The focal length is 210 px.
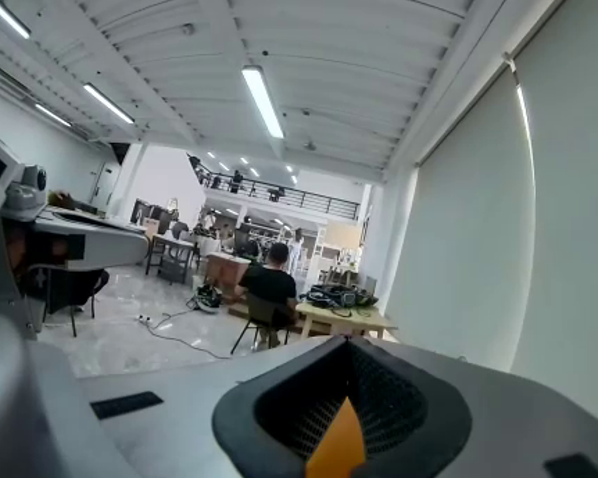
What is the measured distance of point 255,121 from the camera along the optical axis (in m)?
2.986

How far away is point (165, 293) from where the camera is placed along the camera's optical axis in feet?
10.192

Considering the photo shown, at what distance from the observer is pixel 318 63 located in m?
1.614

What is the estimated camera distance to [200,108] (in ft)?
9.708

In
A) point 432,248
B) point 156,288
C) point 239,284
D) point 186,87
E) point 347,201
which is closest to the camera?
point 432,248

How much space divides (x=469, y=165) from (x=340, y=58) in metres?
1.449

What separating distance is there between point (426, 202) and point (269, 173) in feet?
12.027

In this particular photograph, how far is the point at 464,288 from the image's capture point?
0.979 metres

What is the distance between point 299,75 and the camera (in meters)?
1.850

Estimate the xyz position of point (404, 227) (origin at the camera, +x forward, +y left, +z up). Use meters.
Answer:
(2.237, -1.225, 0.129)

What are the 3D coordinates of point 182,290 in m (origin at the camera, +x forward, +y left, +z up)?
(3.488, 2.018, -0.870)

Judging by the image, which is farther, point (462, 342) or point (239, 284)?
point (239, 284)

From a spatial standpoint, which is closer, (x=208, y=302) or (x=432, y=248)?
(x=432, y=248)

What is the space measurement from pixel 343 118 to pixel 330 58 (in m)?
0.880

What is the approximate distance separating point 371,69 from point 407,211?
157.8 cm

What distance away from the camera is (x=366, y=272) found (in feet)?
10.802

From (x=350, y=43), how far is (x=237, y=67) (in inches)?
46.58

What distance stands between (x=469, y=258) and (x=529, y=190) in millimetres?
539

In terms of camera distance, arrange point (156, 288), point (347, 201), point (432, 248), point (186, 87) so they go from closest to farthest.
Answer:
point (432, 248), point (186, 87), point (156, 288), point (347, 201)

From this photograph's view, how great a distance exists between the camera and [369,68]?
4.886ft

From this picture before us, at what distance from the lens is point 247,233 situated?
13.629 ft

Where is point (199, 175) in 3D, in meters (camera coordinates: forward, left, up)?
(4.876, 2.430, 1.492)

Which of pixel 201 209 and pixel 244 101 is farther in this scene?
pixel 201 209
